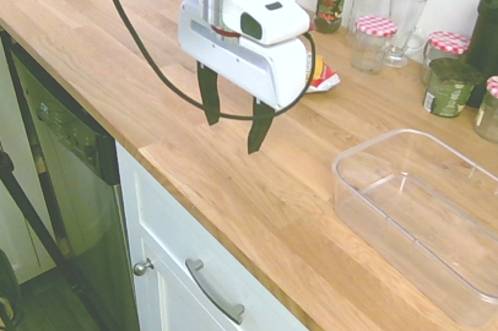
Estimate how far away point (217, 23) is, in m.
0.53
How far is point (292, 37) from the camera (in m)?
0.51
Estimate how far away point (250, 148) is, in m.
0.63
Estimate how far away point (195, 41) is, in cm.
60.9
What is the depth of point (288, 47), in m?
0.51
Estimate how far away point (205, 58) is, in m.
0.61
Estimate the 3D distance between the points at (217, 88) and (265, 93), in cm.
12.5
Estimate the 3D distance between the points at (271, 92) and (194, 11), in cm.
14.9
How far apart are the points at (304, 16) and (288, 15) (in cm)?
2.0
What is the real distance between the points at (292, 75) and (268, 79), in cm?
3.0
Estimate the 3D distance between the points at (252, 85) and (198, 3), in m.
0.12
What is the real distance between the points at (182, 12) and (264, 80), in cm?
15.6
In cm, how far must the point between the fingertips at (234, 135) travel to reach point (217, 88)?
6.8
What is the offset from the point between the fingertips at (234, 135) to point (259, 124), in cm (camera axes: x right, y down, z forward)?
3.6, -1.1, -6.7
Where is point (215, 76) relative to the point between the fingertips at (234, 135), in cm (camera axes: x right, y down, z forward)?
-2.4, -7.8, -2.5
